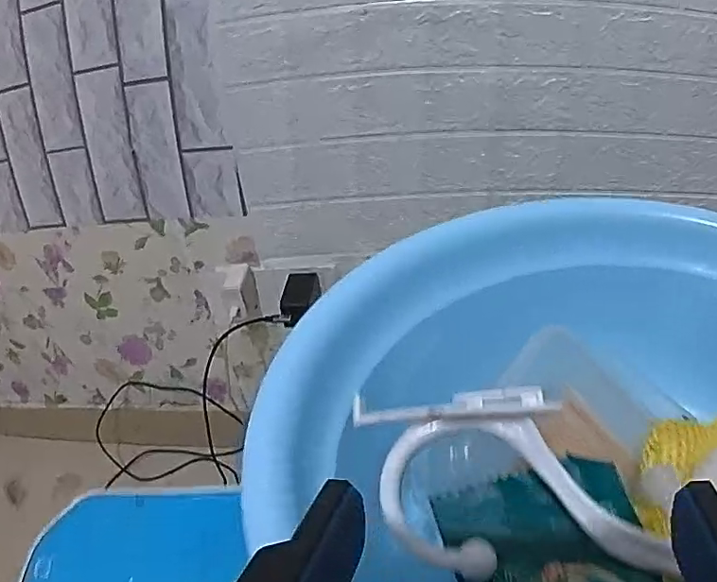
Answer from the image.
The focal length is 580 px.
I need to know which of the white plastic hook at (565,486) and the blue stool at (112,556) is farther from the camera. Return JSON.

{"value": "blue stool"}

Along the viewing direction, how far away is the light blue basin at (474,264)? [centimeters] A rough figure will do. Return JSON.

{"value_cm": 24}

Work out how far pixel (103,52) is from the camera's viewpoint. [centimeters] A rough figure will do. Return JSON.

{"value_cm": 61}

